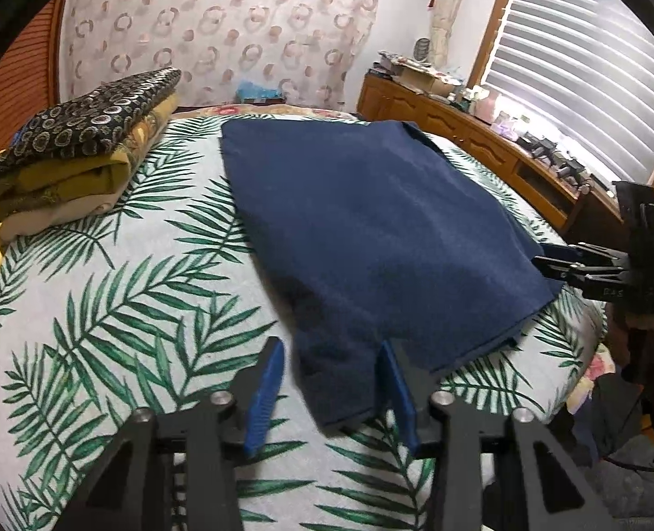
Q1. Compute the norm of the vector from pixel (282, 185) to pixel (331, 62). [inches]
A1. Approx. 84.6 in.

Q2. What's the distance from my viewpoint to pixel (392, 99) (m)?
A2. Approx. 1.750 m.

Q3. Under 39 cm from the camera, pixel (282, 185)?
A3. Yep.

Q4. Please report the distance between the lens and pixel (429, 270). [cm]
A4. Approx. 15.7 cm.

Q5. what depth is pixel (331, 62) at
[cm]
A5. Approx. 172.4 cm.

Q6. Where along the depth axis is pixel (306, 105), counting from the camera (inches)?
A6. Approx. 75.7 in.

